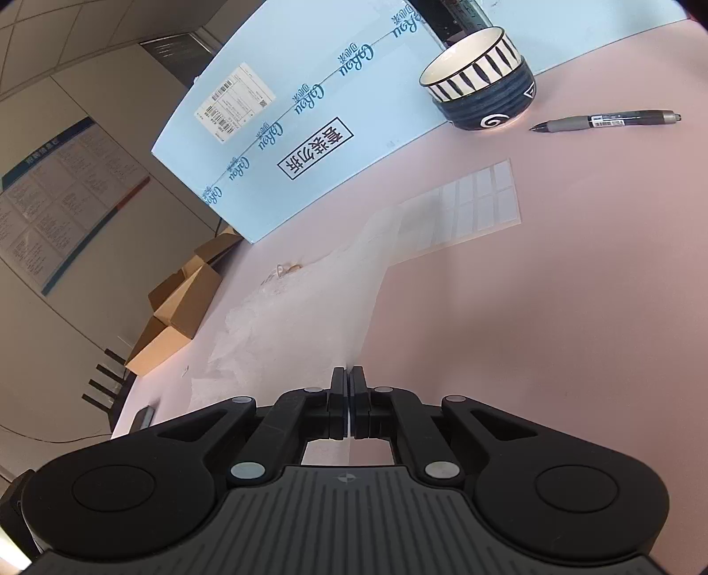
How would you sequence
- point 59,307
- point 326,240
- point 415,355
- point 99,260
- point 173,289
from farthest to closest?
point 99,260 > point 59,307 > point 173,289 > point 326,240 > point 415,355

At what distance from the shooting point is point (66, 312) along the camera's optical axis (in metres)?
1.275

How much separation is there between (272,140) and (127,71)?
2.944 meters

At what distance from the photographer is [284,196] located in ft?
1.732

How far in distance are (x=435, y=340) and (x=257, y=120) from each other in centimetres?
41.7

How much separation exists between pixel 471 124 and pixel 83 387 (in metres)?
1.833

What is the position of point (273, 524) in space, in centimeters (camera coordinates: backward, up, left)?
(-4.2, -3.6, 1.1)

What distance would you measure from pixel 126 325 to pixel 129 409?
1.248 meters

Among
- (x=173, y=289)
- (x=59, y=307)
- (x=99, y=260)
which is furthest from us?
(x=99, y=260)

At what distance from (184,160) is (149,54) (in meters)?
3.242

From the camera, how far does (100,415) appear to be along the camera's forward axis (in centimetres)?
125.1

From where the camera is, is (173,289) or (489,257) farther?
(173,289)

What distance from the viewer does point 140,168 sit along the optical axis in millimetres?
1908

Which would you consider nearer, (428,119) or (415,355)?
(415,355)

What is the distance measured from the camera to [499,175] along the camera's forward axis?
229 mm

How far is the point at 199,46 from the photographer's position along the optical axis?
9.659 ft

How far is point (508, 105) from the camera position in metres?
0.241

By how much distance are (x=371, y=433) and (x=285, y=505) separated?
5.1cm

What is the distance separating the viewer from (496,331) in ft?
0.504

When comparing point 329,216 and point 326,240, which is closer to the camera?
point 326,240

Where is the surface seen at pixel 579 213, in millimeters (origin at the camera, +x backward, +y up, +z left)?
(-153, 48, -138)

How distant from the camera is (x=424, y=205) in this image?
277 mm

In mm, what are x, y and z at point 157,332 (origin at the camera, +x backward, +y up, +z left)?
(-728, -93, 464)
